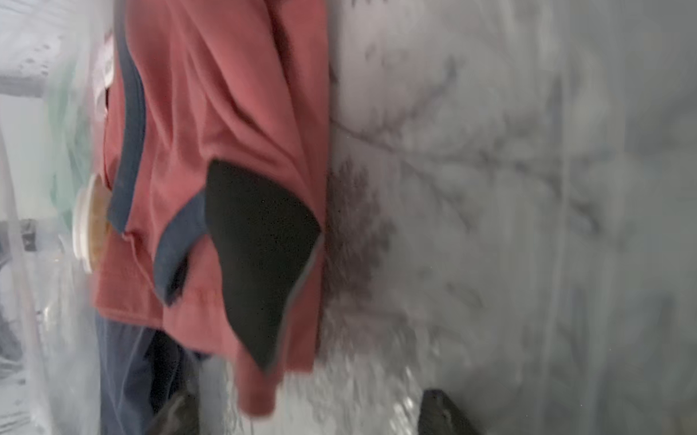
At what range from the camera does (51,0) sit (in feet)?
1.306

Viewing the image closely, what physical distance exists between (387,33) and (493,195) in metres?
0.050

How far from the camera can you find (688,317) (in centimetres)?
6.8

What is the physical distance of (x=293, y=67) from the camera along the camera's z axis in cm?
10.8

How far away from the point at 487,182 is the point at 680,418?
0.048m

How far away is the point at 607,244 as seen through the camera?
7.5 centimetres

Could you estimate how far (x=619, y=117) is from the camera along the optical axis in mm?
72

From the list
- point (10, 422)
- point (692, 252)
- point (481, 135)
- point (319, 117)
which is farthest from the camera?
point (10, 422)

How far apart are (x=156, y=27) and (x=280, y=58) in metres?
0.097

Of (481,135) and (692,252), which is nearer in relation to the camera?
(692,252)

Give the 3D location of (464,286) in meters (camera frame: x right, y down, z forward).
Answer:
(0.026, 0.015, 0.095)

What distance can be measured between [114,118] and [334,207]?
15.4cm

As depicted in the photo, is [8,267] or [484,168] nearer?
[484,168]

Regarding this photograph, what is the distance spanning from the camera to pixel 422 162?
0.329 ft

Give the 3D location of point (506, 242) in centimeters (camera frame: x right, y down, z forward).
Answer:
(3.3, 0.5, 8.8)

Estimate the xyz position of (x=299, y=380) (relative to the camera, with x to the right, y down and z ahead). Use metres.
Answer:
(-0.019, 0.056, 0.146)

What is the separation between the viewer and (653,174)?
6.9cm

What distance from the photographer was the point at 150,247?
177 millimetres

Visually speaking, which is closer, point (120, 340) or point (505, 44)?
point (505, 44)

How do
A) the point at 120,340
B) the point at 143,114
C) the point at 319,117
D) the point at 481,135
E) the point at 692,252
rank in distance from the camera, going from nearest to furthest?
the point at 692,252, the point at 481,135, the point at 319,117, the point at 143,114, the point at 120,340

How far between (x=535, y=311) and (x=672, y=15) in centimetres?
5.3

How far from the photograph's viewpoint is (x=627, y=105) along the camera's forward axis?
7.1 cm

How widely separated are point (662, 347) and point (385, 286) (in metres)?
0.058
